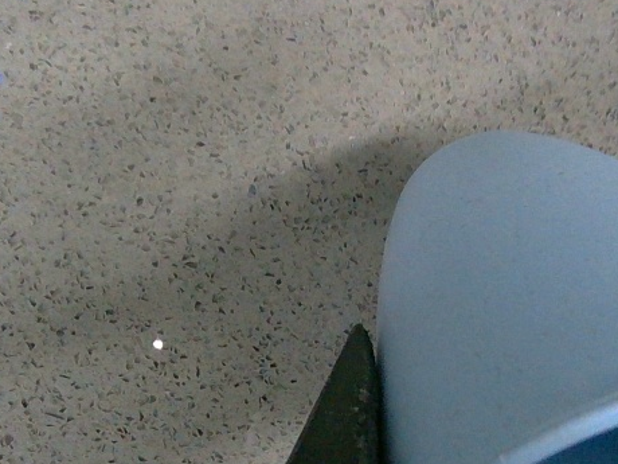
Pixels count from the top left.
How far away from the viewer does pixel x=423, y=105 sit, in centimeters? 20.4 cm
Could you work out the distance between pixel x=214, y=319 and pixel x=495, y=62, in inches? 5.7 in
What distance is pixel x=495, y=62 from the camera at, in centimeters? 20.7 cm
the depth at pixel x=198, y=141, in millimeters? 198 mm
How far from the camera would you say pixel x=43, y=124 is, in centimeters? 19.5 cm
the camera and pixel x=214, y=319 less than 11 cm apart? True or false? false
